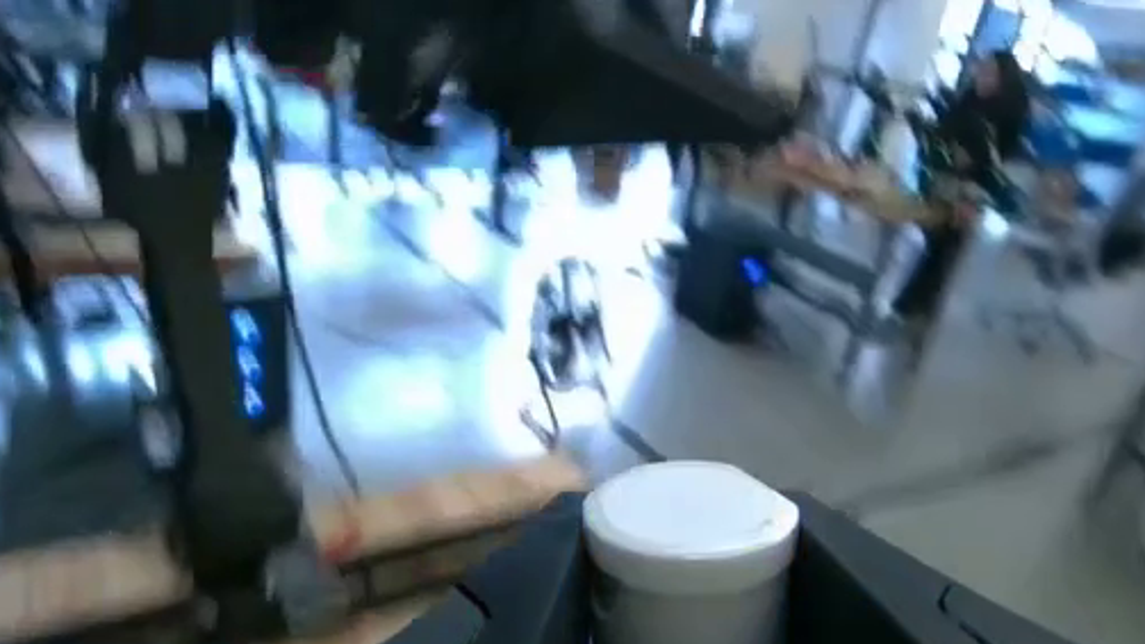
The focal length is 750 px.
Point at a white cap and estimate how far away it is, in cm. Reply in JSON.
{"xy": [688, 522], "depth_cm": 8.9}
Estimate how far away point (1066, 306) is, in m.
4.571
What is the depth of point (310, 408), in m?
2.468
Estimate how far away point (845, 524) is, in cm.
9.2
